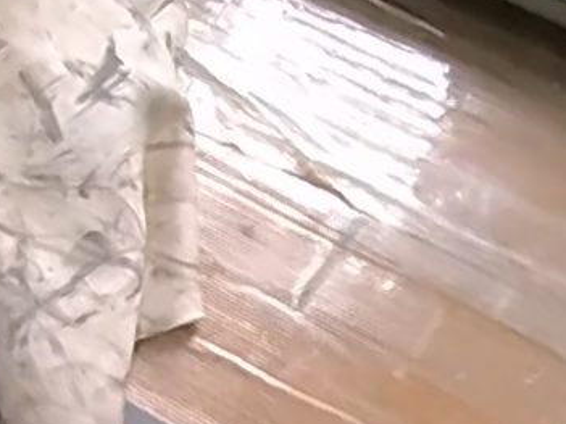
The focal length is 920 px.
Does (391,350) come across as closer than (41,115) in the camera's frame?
No

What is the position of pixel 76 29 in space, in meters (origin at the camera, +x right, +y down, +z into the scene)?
(-0.077, -0.069, 0.337)

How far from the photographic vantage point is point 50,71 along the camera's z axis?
1.064 ft

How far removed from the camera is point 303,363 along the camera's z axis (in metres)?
0.350

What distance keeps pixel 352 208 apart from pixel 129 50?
0.107m

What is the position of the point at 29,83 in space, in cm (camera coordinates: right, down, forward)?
(-9.1, -4.7, 32.2)

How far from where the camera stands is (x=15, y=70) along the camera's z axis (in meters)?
0.323

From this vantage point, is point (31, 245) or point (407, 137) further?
point (407, 137)

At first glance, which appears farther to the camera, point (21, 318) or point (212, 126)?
point (212, 126)

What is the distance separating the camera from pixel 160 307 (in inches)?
13.14

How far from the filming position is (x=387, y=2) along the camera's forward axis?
0.420 meters

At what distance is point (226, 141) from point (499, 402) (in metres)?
0.137

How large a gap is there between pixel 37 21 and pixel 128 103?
4.9 centimetres

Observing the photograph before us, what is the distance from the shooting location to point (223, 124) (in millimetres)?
373

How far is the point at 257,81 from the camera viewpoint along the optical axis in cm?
38.9

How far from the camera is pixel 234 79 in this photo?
38.7cm

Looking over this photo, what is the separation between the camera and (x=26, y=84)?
322mm

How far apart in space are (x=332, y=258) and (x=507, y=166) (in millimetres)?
81

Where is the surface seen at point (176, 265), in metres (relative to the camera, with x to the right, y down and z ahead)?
(-0.040, 0.019, 0.338)

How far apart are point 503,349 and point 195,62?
16.0 cm

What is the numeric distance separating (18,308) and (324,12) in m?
0.195
